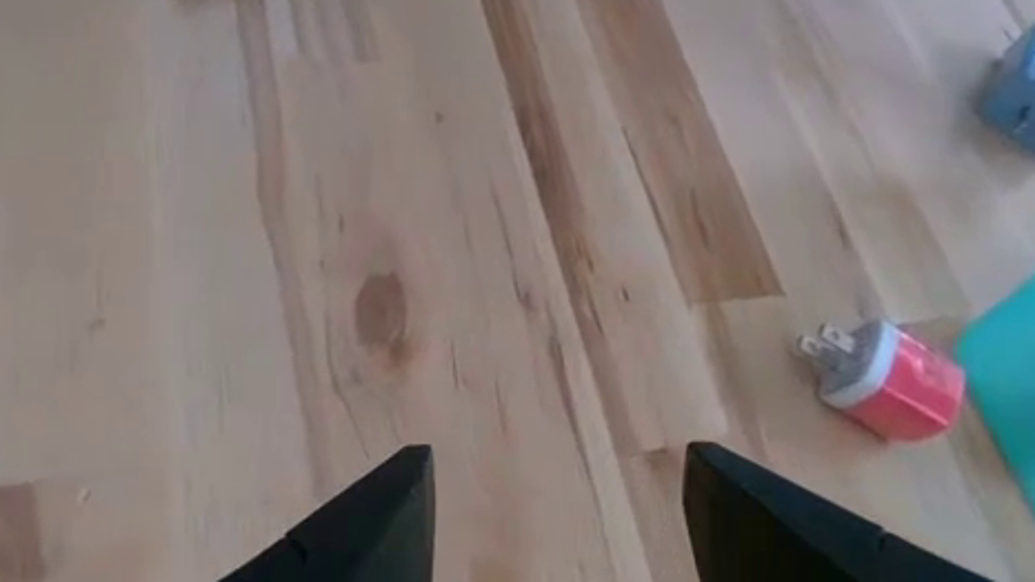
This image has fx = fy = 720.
Viewed in portrait after an anticlockwise quarter-turn, does the pink plug lie toward the top or bottom?

top

A vertical line starts at the photo's centre and slides sideways. To cross the pink plug before reaching a side edge, which way should it slide, left or right?

right

